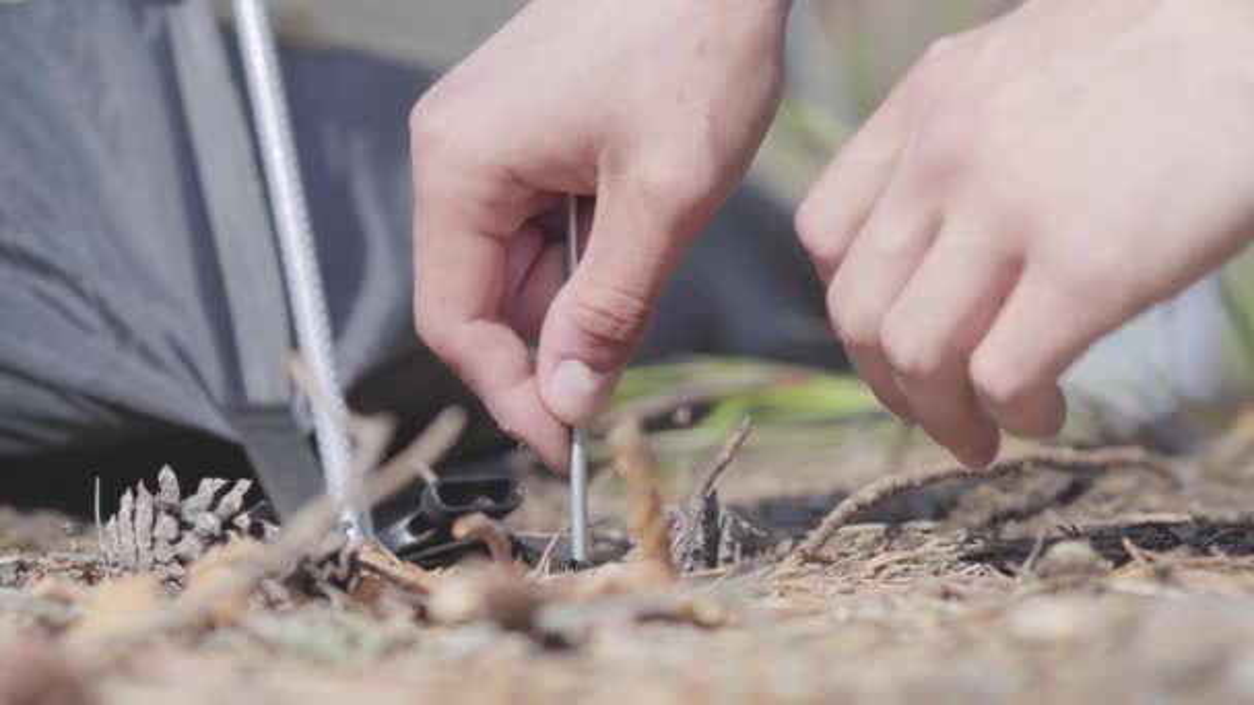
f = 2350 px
required jaw opening for the pine cone seen at <176, 526>	1.2in
est. length of the pine cone seen at <176, 526>	1.9in
closer to camera (the pine cone seen at <176, 526> vs the twig seen at <267, 557>)	the twig
gripper opening for the twig seen at <267, 557>	0.3in
